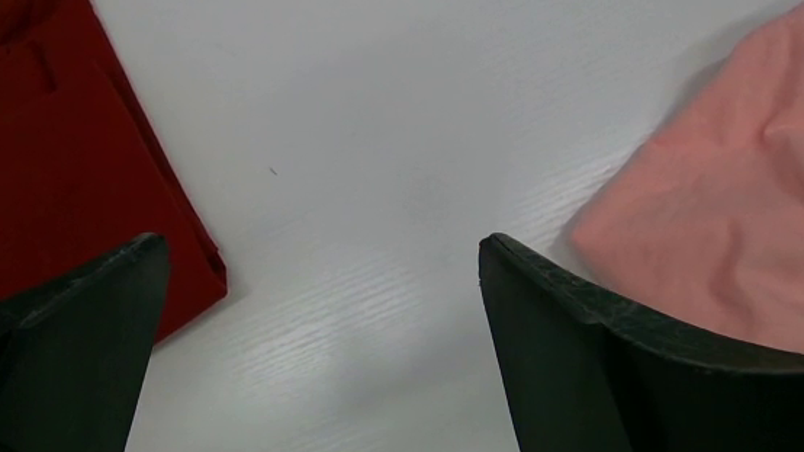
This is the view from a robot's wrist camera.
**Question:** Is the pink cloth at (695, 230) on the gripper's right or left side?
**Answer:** Pretty sure it's right.

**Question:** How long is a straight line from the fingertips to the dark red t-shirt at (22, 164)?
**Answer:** It measures 28.5 cm.

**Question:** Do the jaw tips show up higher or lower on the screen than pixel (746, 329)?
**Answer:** In the picture, the jaw tips appear higher than pixel (746, 329).

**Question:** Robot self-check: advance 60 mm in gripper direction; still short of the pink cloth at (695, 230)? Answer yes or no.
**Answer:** Yes

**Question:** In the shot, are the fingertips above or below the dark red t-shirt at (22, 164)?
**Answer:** The fingertips appear below the dark red t-shirt at (22, 164) in the shot.

